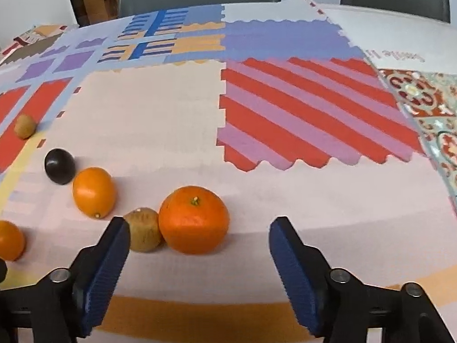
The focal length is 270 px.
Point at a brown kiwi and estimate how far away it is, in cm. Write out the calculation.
Pixel: (143, 228)
Edge pixels: (138, 208), (149, 252)
Apparent size = √((149 − 138)² + (252 − 208)²) = 45 px
Physical size ≈ 2.7 cm
Depth = focal length × physical size / apparent size = 270 × 2.7 / 45 = 16.2 cm
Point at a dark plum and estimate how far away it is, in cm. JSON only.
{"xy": [59, 166], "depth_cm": 20.1}
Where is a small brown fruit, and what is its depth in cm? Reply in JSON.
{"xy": [25, 126], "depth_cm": 25.7}
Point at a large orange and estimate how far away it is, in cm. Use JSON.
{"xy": [194, 219], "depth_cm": 14.1}
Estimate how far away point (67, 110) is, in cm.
29.4
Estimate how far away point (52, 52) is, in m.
0.47
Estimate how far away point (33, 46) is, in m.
0.54
